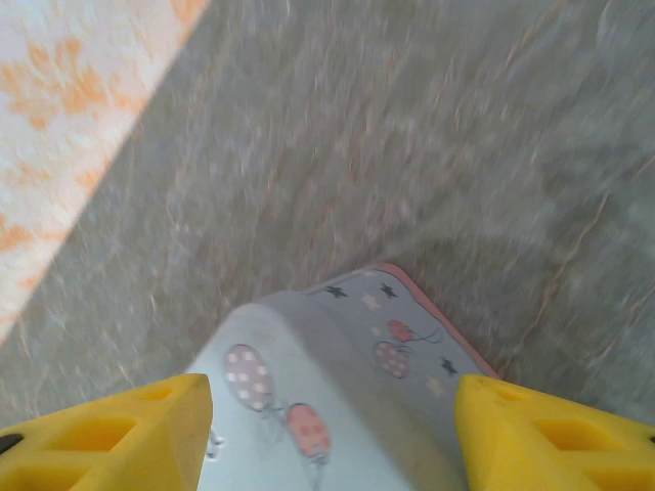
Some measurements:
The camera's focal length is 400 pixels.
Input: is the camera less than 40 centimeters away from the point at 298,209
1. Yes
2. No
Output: 1. Yes
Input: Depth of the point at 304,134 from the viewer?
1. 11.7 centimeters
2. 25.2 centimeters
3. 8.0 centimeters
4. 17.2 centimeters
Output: 4. 17.2 centimeters
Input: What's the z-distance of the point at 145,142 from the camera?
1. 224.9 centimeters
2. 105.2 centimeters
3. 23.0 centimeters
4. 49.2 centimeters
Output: 3. 23.0 centimeters
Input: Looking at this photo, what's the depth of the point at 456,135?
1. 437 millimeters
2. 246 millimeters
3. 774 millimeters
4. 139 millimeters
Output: 4. 139 millimeters
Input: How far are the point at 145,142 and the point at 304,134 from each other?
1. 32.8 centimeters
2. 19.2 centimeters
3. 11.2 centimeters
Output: 3. 11.2 centimeters
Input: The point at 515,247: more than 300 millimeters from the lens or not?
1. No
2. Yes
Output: 1. No
